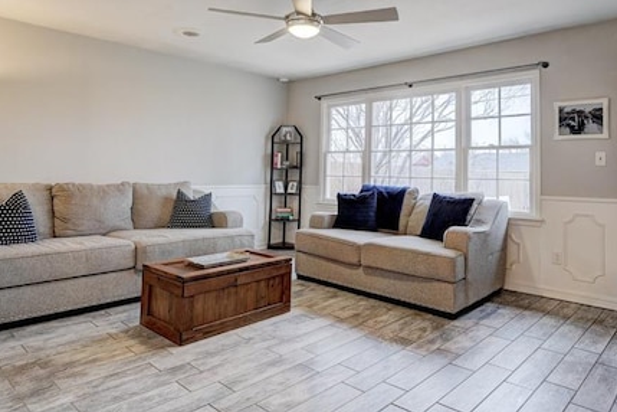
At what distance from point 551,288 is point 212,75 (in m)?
4.45

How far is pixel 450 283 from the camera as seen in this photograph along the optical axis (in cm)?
307

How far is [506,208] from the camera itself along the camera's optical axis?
12.2ft

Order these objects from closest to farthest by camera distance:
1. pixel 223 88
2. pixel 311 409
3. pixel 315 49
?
pixel 311 409 < pixel 315 49 < pixel 223 88

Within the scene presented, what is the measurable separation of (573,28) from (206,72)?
3.97 meters

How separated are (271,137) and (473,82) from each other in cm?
289

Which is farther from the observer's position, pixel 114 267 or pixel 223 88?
pixel 223 88

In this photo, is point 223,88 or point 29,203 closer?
point 29,203

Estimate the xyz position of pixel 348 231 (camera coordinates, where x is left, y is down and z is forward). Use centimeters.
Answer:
(-42, 25, 423)

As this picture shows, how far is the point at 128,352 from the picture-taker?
259 cm

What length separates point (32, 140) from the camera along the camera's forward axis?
3.99m

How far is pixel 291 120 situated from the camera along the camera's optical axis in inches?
239

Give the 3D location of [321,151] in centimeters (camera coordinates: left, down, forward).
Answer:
(-19, -75, 567)

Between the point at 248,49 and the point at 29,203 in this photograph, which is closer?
the point at 29,203

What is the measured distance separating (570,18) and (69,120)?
4674 millimetres

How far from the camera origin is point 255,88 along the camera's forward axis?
568 cm

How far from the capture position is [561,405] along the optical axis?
1.97 m

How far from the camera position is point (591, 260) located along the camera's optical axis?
3.44m

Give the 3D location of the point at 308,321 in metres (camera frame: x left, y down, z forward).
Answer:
(-0.01, 0.85, 3.09)

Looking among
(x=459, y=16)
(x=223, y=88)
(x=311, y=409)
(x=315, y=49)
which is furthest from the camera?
(x=223, y=88)

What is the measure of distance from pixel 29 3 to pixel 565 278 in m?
5.09

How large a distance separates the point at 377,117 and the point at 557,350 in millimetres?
3283

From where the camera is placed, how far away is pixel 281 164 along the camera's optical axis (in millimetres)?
5906
